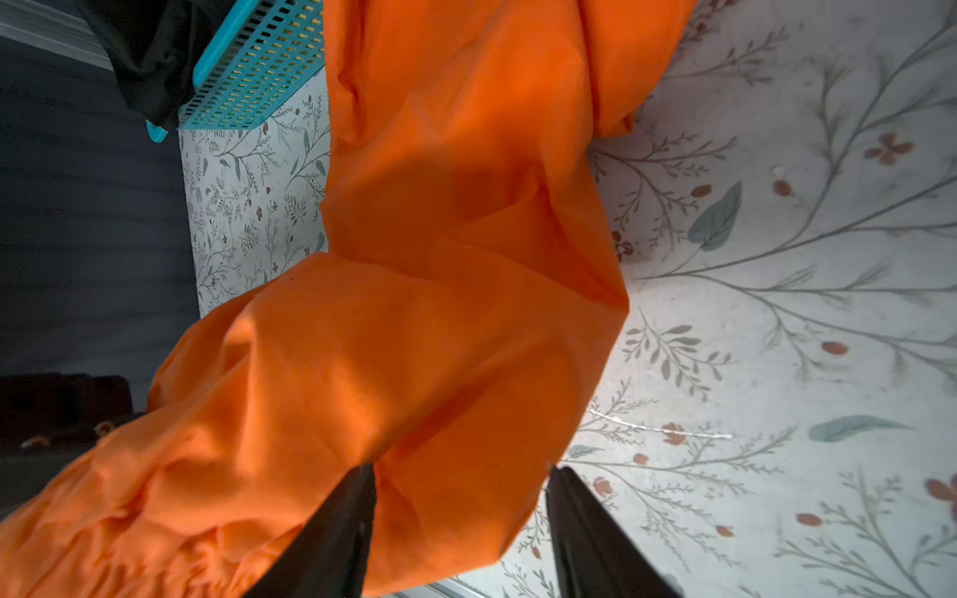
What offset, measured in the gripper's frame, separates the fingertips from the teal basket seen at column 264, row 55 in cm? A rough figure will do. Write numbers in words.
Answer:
left: eighteen centimetres, up: thirteen centimetres and forward: twenty-nine centimetres
